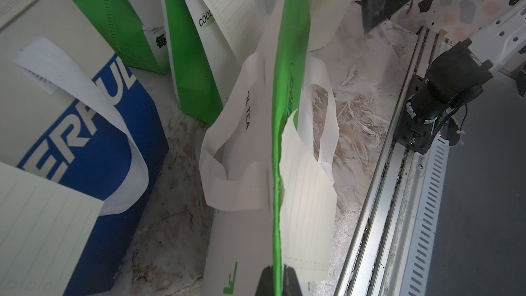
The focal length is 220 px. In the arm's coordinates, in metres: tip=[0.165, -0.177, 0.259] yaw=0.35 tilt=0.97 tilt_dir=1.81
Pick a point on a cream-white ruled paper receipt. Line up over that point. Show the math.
Cream-white ruled paper receipt: at (31, 218)
Going straight down, the gripper lands at: (251, 280)
Offset right in the image ≈ -0.156 m
Offset up in the image ≈ 0.034 m
Image right, in the arm's axes = (cos(yaw), sin(yaw)) = (cos(0.35), sin(0.35)) = (0.939, 0.343)
Image up, in the arm's axes = (-sin(yaw), cos(yaw)) = (-0.343, 0.939)
Move = offset right * image right + offset up * image up = -0.156 * (0.939, 0.343) + 0.034 * (-0.343, 0.939) = (-0.158, -0.022) m
Target = tip + move = (0.165, -0.177) + (-0.158, -0.022) = (0.007, -0.199) m
Length of the move = sqrt((-0.158)^2 + (-0.022)^2) = 0.160 m
Lined up to begin with (within 0.02 m)? 0.160 >= 0.02, so no
